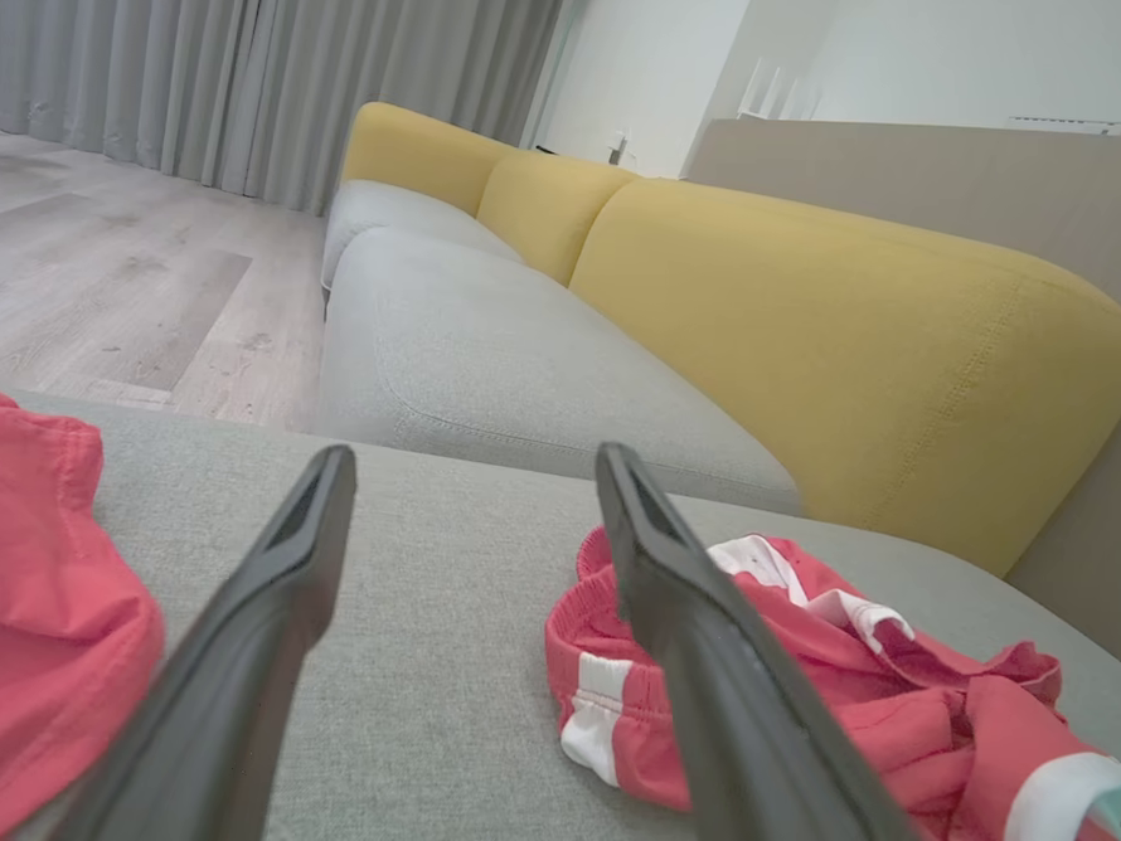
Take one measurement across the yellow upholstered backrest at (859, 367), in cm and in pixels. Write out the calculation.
True size ≈ 111.5 cm
Edges: (573, 279), (1102, 442)
Apparent size = √((1102 − 573)² + (442 − 279)²) = 554 px
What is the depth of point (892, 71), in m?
1.547
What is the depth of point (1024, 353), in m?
0.661
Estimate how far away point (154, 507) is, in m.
0.280
